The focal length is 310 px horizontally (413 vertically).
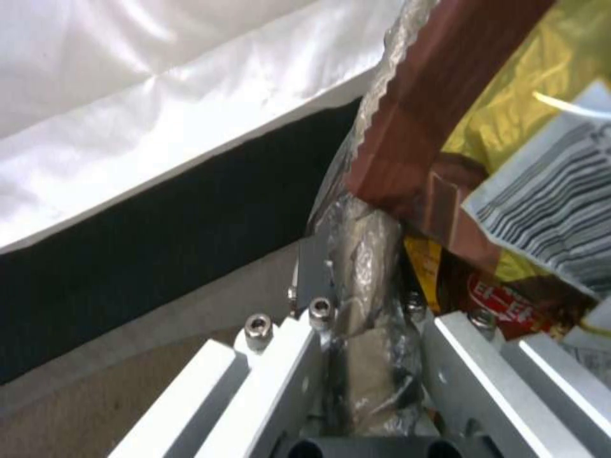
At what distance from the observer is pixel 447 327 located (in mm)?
89

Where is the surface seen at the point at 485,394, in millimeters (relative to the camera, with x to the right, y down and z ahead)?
(43, 29, 72)

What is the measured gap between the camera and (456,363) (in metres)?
0.083

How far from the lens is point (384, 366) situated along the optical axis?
0.092 meters

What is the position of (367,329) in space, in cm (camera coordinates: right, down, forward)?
(2.0, 2.3, 9.6)

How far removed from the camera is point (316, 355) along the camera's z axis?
0.307 feet

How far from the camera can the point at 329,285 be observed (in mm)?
110

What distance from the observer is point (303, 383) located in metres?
0.086

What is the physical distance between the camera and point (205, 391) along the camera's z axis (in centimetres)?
7.6

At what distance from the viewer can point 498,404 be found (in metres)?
0.069

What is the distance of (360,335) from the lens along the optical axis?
0.096 meters
